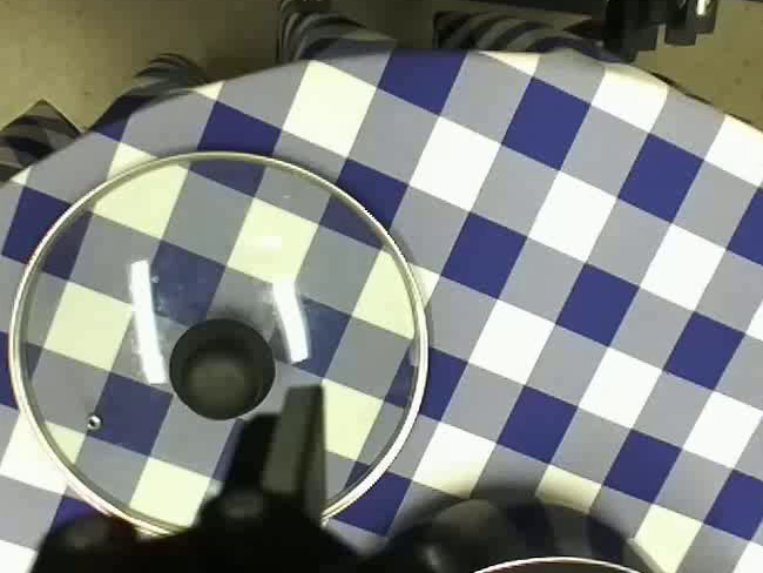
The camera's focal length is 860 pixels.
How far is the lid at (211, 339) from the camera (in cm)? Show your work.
Physical size: about 24.7 cm
Edges: (9, 360), (424, 318)
Apparent size = sqrt((424 - 9)^2 + (360 - 318)^2) = 417 px
Depth = focal length * physical size / apparent size = 860 * 24.7 / 417 = 50.9 cm
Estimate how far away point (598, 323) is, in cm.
54.7
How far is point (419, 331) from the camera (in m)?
0.531
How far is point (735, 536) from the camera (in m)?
0.597
